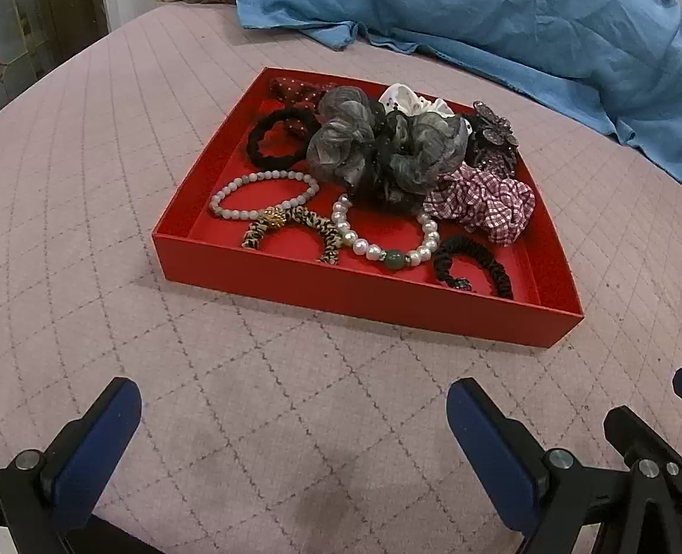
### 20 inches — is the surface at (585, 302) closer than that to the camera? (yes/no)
yes

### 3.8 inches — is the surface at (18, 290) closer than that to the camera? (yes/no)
no

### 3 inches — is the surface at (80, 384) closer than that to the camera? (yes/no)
no

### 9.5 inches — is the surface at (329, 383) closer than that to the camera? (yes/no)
yes

